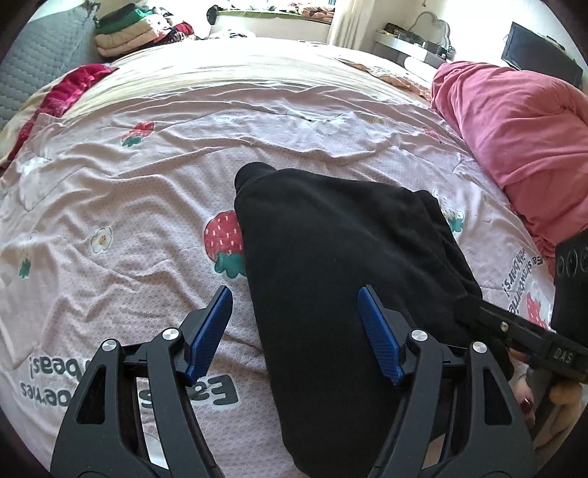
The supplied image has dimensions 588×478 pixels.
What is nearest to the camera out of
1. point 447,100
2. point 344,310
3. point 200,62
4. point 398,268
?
point 344,310

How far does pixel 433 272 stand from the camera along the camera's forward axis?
0.149 metres

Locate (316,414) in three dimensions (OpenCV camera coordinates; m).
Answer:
(0.012, 0.093, 0.089)

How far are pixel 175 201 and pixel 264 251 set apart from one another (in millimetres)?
134

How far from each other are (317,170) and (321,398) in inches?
9.47

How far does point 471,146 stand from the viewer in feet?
1.346

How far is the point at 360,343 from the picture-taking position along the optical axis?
10.5 cm

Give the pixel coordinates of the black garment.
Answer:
(341, 257)

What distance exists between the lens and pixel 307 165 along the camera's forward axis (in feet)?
0.897

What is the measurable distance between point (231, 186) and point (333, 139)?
0.583 ft

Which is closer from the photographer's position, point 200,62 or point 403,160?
point 403,160

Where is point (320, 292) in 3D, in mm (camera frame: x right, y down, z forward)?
(16, 33, 127)

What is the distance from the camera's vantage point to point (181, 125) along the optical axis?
0.299 metres

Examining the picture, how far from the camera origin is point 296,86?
0.412 metres

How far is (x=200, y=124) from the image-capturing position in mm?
305

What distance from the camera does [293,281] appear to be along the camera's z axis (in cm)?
13.5

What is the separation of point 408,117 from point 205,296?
1.778 ft

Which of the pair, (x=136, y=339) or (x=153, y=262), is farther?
(x=153, y=262)
